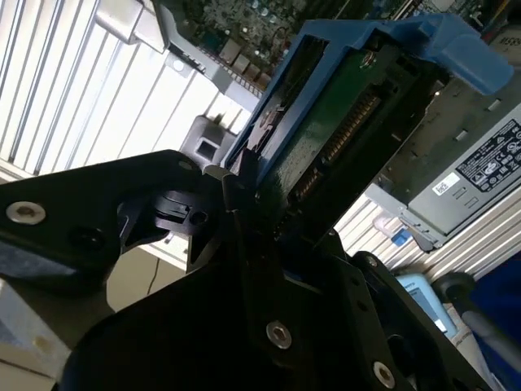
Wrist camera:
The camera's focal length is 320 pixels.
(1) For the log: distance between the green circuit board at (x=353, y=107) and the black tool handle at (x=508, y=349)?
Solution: 674 mm
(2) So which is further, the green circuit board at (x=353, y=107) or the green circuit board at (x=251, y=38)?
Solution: the green circuit board at (x=251, y=38)
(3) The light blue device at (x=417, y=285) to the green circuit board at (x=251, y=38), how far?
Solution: 498 mm
